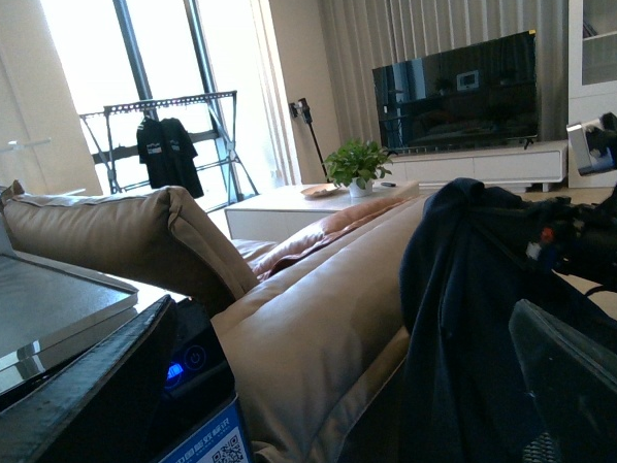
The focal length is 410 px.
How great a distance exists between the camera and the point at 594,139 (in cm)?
36.6

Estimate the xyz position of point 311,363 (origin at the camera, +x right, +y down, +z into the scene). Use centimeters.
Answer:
(0.3, 16.2, 50.4)

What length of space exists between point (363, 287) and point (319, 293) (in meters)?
0.07

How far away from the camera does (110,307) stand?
339mm

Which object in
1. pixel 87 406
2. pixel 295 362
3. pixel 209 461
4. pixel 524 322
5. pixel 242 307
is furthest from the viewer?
pixel 242 307

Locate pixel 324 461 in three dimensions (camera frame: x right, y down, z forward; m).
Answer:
(0.017, 0.249, 0.443)

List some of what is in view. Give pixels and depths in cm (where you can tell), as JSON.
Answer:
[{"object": "drying rack", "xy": [167, 104]}, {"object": "plant", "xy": [355, 165]}, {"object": "TV", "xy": [457, 89]}, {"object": "tan leather sofa", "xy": [301, 330], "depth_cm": 54.4}]

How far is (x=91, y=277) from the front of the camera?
0.42 meters

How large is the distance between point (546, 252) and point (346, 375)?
287mm

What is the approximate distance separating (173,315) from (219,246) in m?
0.65

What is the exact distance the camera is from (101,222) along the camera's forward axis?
2.399ft

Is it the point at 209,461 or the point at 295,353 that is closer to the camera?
the point at 209,461

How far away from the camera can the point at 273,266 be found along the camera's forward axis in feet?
4.12

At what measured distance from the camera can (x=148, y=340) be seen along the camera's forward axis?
0.08 m

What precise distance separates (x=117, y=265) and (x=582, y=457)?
2.450ft

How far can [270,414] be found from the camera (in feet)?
1.45

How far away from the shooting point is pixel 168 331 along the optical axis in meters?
0.09

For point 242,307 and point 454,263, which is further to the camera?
point 242,307
